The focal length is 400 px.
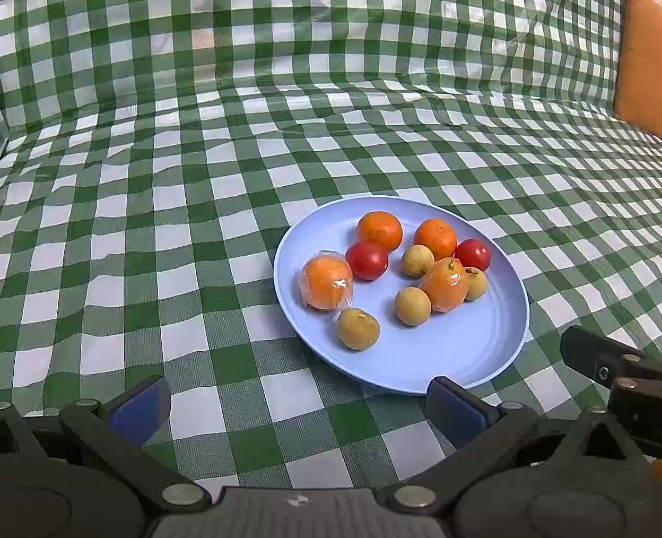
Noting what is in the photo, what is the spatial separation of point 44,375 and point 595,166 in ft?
2.611

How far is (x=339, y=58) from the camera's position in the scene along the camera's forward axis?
590 millimetres

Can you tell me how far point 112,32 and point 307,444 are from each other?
22.72 inches

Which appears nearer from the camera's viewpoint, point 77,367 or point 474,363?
point 77,367

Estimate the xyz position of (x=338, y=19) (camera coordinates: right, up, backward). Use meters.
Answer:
(0.019, 0.401, -0.544)

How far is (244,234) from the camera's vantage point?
0.343m

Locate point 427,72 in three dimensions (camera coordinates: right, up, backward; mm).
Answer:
(182, 361, -647)

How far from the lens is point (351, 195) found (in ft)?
1.294

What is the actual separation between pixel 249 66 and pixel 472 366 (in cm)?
52.8

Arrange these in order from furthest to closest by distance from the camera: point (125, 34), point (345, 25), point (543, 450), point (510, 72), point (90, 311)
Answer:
point (510, 72), point (345, 25), point (125, 34), point (90, 311), point (543, 450)

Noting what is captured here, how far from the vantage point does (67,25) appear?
386 millimetres

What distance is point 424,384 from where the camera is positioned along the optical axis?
250 mm

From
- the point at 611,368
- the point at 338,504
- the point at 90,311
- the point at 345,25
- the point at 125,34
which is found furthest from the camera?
the point at 345,25

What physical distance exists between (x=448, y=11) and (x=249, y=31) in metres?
0.360

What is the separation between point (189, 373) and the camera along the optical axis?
0.775ft

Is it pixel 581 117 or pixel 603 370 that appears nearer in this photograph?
pixel 603 370

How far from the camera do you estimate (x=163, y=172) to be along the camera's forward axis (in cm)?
39.0

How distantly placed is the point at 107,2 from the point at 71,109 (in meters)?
0.171

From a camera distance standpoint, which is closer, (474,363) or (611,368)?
(611,368)

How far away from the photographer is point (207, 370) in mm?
240

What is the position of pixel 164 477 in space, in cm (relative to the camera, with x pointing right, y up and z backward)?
(-3.0, -3.8, -6.0)

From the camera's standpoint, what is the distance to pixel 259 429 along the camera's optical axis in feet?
0.714

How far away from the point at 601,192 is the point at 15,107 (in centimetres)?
90.4
